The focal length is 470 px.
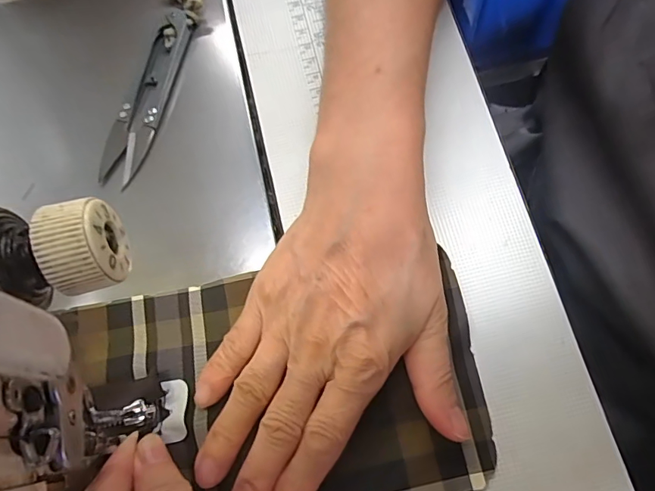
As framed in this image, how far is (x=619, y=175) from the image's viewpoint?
22.8 cm

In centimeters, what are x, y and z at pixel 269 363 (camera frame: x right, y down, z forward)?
(-2.5, 5.0, 19.7)

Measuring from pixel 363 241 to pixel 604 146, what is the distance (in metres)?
0.140

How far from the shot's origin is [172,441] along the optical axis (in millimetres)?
203

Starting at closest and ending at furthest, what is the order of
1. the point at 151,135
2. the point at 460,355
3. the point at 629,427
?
1. the point at 460,355
2. the point at 151,135
3. the point at 629,427

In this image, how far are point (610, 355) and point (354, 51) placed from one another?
273 mm

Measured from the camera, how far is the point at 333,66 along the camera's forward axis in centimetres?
21.7

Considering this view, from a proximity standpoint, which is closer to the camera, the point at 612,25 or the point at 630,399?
the point at 612,25

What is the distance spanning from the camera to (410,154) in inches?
7.74

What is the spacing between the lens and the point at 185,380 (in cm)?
21.2

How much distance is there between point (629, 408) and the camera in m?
0.317

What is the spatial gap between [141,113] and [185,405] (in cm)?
15.4

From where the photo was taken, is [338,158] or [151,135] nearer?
[338,158]

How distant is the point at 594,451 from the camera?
0.608 ft

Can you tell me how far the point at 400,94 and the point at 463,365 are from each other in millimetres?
121

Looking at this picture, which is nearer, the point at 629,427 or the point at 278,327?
the point at 278,327

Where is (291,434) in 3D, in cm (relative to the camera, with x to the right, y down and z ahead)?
(-1.4, 7.7, 18.7)

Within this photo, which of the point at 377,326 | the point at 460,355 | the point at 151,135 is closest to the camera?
the point at 377,326

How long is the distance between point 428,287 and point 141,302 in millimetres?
136

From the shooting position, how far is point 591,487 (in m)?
0.183

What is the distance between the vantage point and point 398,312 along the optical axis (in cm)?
18.8

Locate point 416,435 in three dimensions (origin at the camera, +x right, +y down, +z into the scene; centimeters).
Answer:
(3.9, 8.2, 19.7)

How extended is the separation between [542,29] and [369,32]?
421 millimetres
